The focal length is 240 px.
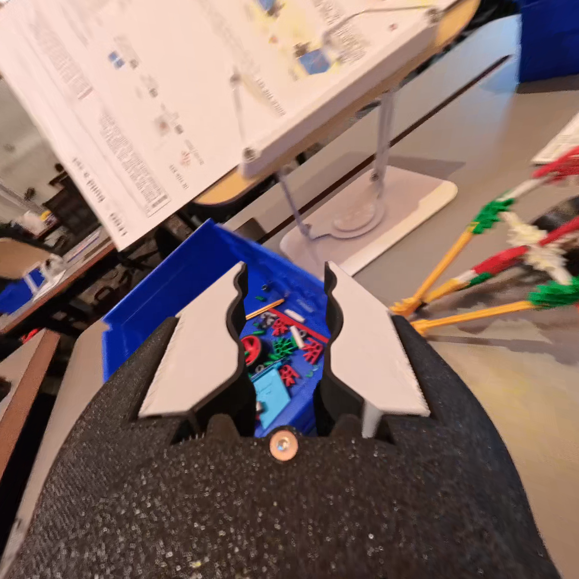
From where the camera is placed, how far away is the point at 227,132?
236 mm

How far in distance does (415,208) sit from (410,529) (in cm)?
35.3

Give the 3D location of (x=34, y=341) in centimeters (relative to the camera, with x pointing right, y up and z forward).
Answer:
(-56.4, -11.5, 53.8)

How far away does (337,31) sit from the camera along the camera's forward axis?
8.95 inches

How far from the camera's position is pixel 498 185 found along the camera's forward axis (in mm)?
290

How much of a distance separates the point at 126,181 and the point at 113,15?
0.163 meters

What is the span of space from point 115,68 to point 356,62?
236 millimetres

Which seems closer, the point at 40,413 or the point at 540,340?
the point at 540,340

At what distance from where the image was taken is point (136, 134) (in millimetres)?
242

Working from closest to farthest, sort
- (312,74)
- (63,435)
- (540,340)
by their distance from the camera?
(540,340) → (312,74) → (63,435)

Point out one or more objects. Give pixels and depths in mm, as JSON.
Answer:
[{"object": "blue plastic parts bin", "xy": [175, 291], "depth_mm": 382}, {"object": "white reading stand", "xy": [369, 213], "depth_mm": 350}]

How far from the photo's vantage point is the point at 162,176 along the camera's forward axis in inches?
9.49

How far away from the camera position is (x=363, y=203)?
372 millimetres

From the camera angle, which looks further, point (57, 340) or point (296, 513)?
point (57, 340)

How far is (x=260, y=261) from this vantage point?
303 millimetres

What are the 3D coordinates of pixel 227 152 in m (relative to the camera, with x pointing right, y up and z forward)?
(-0.060, 0.133, 0.236)

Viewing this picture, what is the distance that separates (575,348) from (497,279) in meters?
0.076

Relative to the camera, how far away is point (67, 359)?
0.584 m
